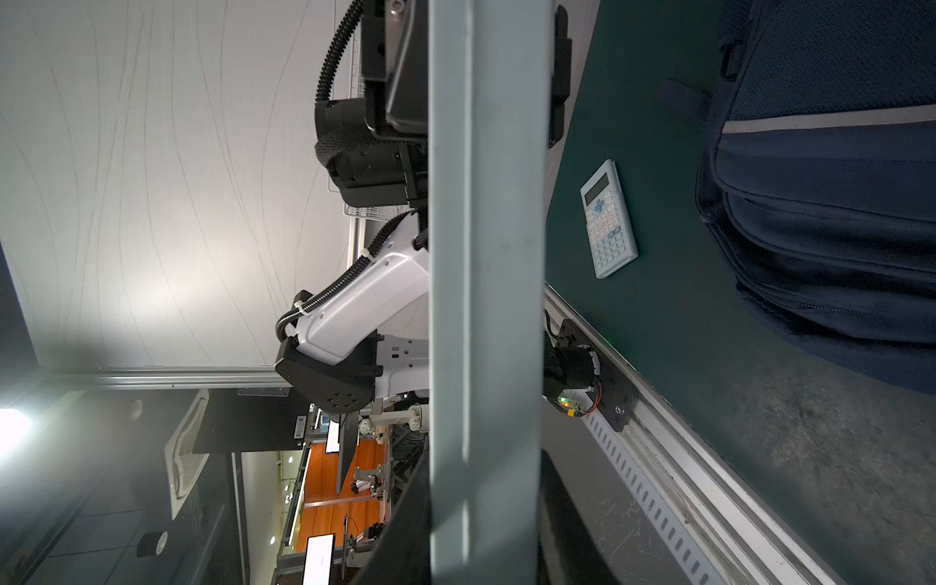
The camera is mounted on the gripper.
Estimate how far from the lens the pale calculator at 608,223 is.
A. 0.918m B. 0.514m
B. 0.514m
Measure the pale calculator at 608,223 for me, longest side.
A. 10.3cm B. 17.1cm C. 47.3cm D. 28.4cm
B. 17.1cm
